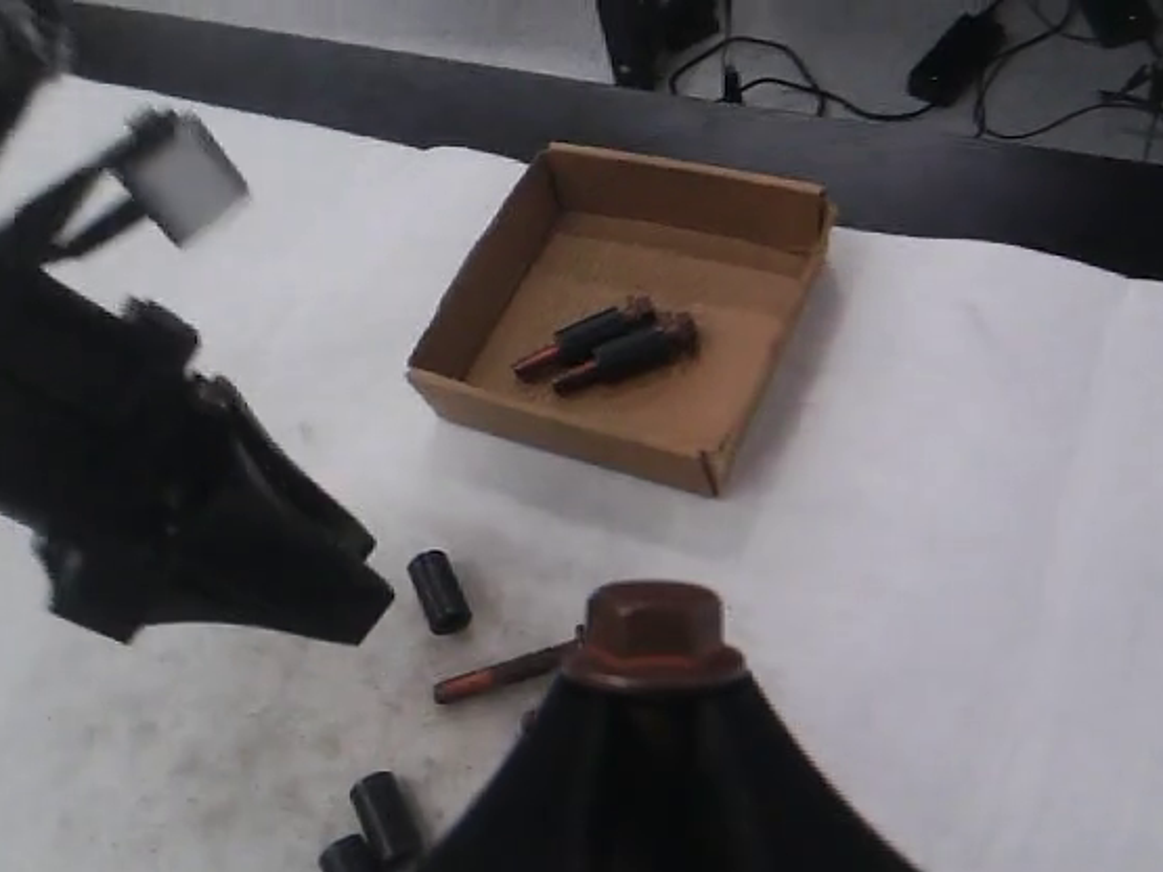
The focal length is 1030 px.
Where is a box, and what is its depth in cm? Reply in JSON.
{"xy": [761, 210], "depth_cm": 50.8}
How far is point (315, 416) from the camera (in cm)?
52.0
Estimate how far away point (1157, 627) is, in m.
0.396
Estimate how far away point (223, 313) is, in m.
0.568
